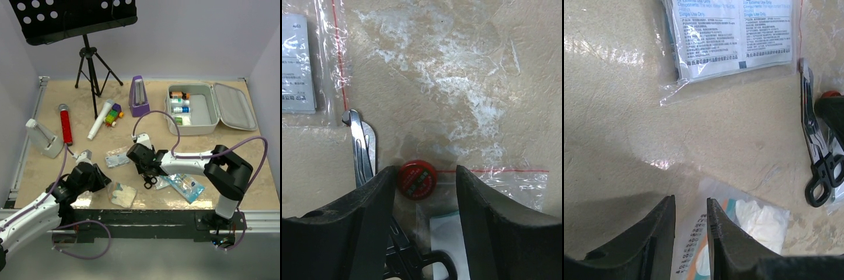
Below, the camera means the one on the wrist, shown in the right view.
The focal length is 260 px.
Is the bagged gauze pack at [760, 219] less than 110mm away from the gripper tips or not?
yes
